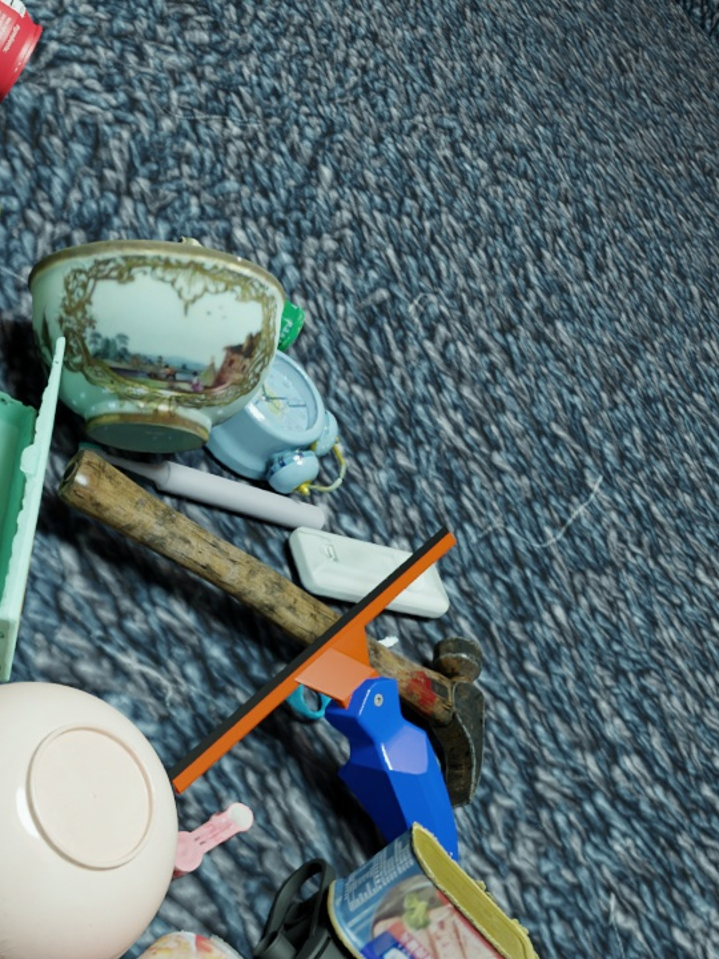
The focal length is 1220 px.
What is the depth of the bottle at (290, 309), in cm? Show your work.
Opposite edges: (185, 237), (288, 349)
Actual span across the line of sight ~ 11.2 cm
Span in pixels = sqrt((288 - 185)**2 + (349 - 237)**2) = 152 px
Distance from the camera = focal length * actual span / span in pixels = 1220 * 11.2 / 152 = 89.9 cm
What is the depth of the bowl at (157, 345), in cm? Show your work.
Opposite edges: (34, 335), (281, 335)
Actual span across the line of sight ~ 14.9 cm
Span in pixels = 281 - 34 = 247 px
Distance from the camera = focal length * actual span / span in pixels = 1220 * 14.9 / 247 = 73.6 cm
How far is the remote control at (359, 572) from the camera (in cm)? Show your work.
Opposite edges: (292, 556), (446, 592)
Actual span across the line of sight ~ 10.9 cm
Span in pixels = sqrt((446 - 292)**2 + (592 - 556)**2) = 158 px
Distance from the camera = focal length * actual span / span in pixels = 1220 * 10.9 / 158 = 84.2 cm
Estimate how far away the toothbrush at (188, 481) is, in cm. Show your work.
Opposite edges: (81, 447), (326, 518)
Actual span across the line of sight ~ 16.5 cm
Span in pixels = sqrt((326 - 81)**2 + (518 - 447)**2) = 255 px
Distance from the camera = focal length * actual span / span in pixels = 1220 * 16.5 / 255 = 78.9 cm
